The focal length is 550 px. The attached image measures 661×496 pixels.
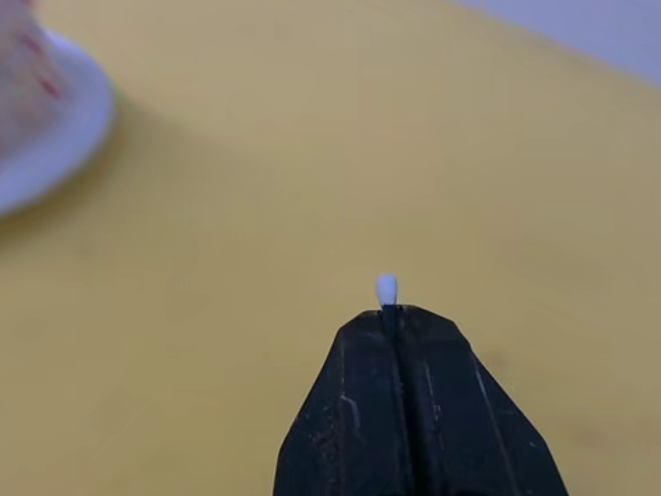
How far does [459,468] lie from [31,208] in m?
0.152

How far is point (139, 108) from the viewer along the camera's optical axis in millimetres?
204

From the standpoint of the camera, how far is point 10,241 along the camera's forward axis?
0.509 feet

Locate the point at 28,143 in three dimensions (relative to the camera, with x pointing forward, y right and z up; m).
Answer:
(0.162, -0.089, 0.031)

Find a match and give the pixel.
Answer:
(386, 288)

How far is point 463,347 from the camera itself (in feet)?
0.254

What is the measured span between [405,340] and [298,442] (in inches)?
0.94

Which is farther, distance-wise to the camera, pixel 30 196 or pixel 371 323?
pixel 30 196

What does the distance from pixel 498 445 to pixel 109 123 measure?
0.542 ft

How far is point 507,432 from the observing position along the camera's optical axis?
0.211ft

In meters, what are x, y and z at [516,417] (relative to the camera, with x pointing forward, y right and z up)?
(0.067, 0.024, -0.021)

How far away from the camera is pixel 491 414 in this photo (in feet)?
0.216

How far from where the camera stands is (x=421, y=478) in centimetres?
6.1

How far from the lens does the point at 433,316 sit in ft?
0.289

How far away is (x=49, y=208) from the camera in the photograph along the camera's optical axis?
16.5cm

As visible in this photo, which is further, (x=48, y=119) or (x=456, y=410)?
(x=48, y=119)

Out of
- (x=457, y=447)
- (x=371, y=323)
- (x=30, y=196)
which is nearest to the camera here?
(x=457, y=447)

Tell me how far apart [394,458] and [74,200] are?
0.472ft
